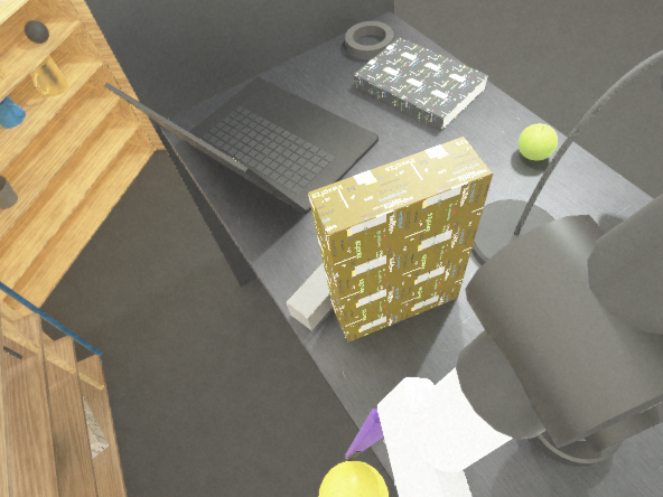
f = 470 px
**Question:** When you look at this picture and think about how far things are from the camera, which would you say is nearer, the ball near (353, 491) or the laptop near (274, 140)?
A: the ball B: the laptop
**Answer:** A

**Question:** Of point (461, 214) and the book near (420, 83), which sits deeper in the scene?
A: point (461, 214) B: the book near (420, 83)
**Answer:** B

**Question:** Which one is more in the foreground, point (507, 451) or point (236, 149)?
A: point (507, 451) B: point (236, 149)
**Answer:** A

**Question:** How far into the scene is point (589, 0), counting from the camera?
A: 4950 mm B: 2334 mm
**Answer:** B

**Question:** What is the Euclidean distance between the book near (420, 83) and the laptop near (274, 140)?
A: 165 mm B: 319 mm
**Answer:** B

